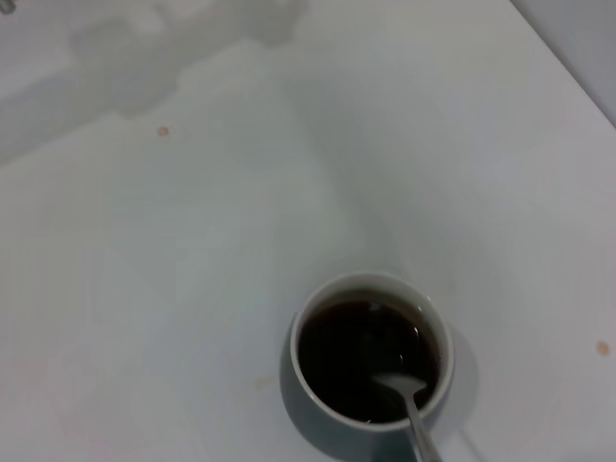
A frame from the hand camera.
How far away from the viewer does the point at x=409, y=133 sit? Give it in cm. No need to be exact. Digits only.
45
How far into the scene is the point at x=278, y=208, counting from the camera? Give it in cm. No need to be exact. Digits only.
42
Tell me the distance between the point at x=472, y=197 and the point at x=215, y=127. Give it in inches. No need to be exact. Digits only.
8
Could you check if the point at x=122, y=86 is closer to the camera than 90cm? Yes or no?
yes
